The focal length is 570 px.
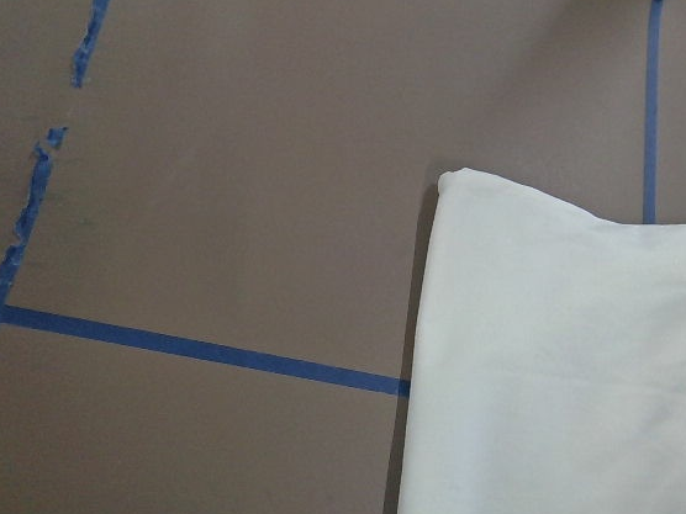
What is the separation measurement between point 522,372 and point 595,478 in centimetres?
7.7

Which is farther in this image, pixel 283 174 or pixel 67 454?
pixel 283 174

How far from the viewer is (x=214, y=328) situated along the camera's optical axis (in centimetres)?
33.4

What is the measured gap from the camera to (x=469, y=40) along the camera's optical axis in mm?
419

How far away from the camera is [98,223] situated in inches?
13.34

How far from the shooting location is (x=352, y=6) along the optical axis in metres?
0.409

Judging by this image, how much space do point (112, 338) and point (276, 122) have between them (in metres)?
0.167

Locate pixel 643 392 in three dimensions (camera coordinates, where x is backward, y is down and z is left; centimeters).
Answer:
(-36.8, 8.8, -19.6)

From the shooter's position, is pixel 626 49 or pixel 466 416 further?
pixel 626 49

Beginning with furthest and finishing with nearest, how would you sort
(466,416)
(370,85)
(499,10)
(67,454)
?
(499,10), (370,85), (466,416), (67,454)

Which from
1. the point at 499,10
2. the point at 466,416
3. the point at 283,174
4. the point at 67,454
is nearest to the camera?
the point at 67,454

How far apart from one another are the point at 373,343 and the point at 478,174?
0.136m

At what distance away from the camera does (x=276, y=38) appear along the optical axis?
0.391 m

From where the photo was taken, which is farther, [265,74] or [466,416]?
[265,74]

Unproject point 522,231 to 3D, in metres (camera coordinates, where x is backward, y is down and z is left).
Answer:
(-0.385, -0.017, -0.121)

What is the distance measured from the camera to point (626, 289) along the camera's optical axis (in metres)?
0.388

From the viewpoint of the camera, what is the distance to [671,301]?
1.287ft

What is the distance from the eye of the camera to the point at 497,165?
1.303 ft

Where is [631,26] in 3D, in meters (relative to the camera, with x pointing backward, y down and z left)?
(-0.449, -0.182, -0.227)

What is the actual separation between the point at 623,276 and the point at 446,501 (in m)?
0.196

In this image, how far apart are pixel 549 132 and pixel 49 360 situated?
0.354 meters

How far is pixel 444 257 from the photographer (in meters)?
0.369

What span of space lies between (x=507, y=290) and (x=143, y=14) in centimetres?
29.7
